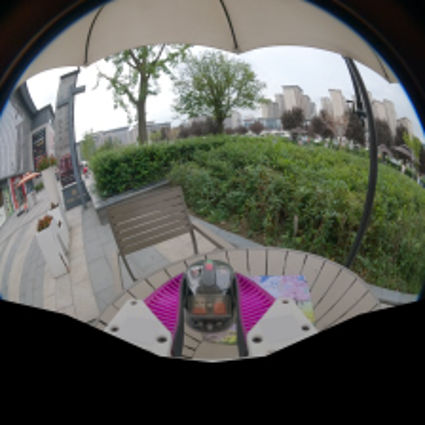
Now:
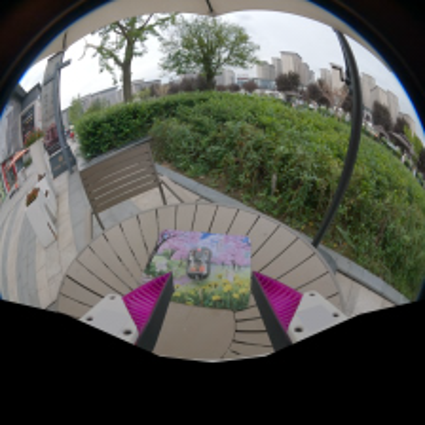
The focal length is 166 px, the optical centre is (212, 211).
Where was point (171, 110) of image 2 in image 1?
[187, 155]
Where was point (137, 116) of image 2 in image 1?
[154, 158]
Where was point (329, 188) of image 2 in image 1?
[348, 221]
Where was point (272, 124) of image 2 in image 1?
[289, 165]
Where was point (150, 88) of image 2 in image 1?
[161, 130]
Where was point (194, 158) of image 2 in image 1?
[214, 204]
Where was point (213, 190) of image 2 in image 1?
[235, 235]
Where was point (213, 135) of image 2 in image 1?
[232, 180]
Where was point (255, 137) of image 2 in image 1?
[275, 180]
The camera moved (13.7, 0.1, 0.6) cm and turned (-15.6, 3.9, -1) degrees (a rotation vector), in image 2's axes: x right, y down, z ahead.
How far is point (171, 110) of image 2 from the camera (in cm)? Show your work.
Same point in image 1: (187, 155)
Lens distortion: too large to triangulate
Estimated depth ≈ 314.2 cm
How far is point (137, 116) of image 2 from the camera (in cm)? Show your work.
Same point in image 1: (154, 158)
Lens distortion: too large to triangulate
Estimated depth ≈ 278.5 cm
